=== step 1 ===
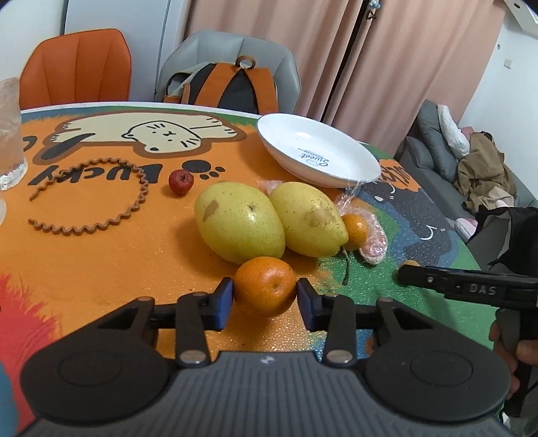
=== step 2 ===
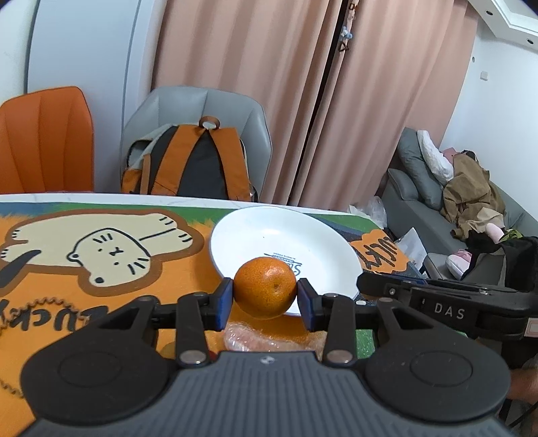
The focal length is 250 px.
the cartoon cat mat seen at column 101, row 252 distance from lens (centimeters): 28.3
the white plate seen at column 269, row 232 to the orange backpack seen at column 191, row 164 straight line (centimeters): 36.1
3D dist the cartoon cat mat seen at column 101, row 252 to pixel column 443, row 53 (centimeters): 250.8
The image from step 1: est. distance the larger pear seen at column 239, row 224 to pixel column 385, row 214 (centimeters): 25.8
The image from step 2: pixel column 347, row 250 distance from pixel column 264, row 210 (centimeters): 14.0
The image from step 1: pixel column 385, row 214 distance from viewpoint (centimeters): 34.3
